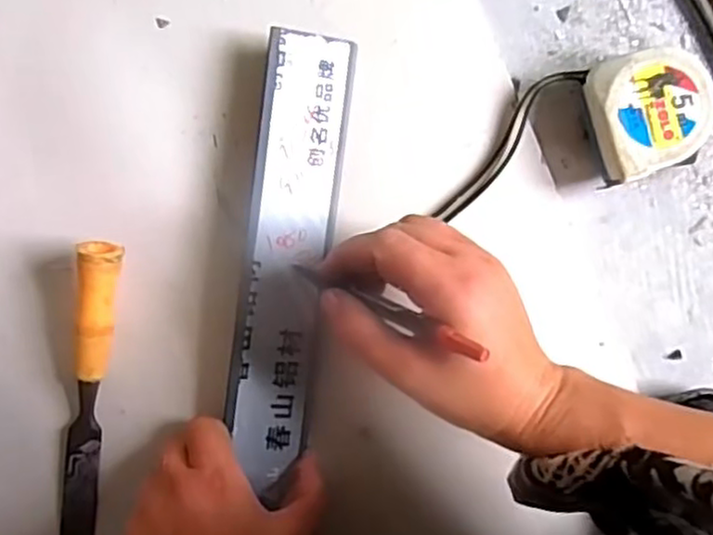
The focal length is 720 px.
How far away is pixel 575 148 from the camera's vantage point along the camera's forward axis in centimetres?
44.6

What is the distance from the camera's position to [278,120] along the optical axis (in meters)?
0.40

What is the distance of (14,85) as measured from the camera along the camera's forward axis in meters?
0.40

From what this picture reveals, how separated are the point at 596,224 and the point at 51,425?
0.35 metres

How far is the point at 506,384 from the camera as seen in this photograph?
0.34m

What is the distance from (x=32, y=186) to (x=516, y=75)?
29.6cm

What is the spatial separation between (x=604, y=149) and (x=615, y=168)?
1.3cm

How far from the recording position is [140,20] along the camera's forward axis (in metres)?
0.41

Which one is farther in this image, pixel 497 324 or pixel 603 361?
pixel 603 361

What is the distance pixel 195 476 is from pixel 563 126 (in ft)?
0.97

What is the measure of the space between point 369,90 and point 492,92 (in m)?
0.07

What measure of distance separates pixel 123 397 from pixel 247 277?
10.7cm

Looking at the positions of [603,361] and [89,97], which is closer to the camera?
[89,97]

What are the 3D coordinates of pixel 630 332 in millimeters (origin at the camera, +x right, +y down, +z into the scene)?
(167, 39, 464)

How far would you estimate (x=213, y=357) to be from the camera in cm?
43.4

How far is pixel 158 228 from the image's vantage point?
418mm

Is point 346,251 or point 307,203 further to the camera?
point 307,203

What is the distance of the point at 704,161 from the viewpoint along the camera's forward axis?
46.1cm

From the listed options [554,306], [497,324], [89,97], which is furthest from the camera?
[554,306]

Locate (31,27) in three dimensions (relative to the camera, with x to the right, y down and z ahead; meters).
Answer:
(-0.190, -0.140, 0.399)

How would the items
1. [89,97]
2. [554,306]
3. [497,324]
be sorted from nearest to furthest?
1. [497,324]
2. [89,97]
3. [554,306]

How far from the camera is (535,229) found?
447 mm

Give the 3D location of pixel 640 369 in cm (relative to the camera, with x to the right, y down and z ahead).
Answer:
(17.4, 6.3, 46.8)
